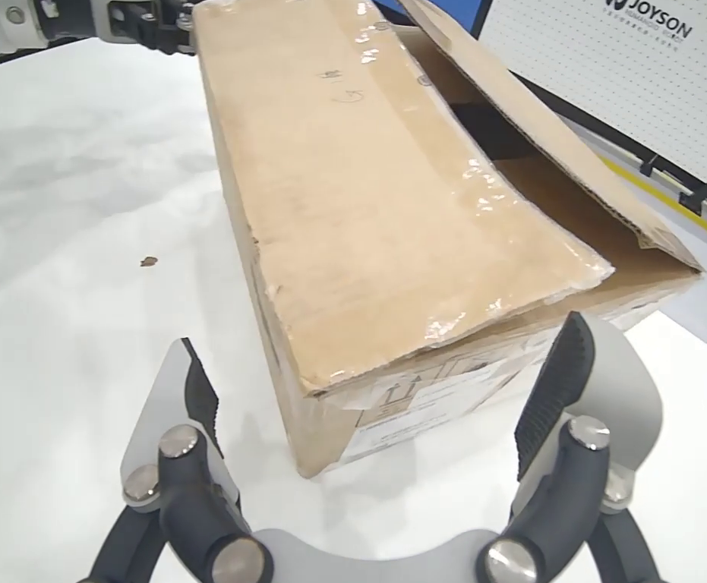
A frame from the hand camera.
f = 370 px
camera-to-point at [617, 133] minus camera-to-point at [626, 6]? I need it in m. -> About 0.32 metres
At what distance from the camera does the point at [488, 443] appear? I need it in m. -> About 0.28 metres
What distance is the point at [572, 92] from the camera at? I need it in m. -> About 1.90 metres
